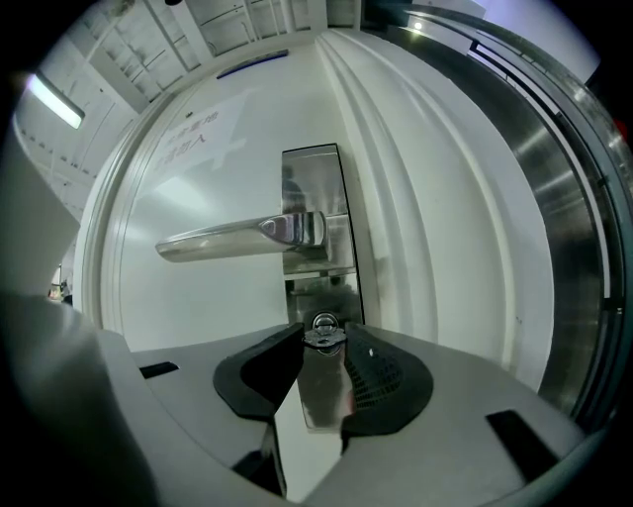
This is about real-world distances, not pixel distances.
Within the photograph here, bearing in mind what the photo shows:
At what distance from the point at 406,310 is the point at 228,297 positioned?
163 mm

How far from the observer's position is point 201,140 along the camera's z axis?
20.8 cm

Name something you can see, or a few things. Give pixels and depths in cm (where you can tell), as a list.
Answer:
- steel lock plate [315,189]: 14.2 cm
- small silver key [323,334]
- lever handle [238,237]

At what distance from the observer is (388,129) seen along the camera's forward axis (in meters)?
0.115

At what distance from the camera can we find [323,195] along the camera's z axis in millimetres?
138

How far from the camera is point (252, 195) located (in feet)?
0.525

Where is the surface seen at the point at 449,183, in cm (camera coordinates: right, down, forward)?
(10.2, -5.2, 8.8)

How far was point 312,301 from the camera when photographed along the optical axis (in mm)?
118

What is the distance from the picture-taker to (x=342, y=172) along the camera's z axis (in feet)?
0.473

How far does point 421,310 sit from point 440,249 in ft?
0.147

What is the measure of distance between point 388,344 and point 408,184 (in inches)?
4.48

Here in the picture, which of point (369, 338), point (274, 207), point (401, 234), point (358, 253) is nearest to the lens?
point (369, 338)

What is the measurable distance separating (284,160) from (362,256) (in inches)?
5.59

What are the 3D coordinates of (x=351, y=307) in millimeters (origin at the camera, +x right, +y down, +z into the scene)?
(26, 44, 111)

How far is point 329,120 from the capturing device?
0.173 meters

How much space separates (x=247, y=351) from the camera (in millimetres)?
62

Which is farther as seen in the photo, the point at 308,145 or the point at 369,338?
the point at 308,145

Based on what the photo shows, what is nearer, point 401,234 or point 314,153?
point 401,234
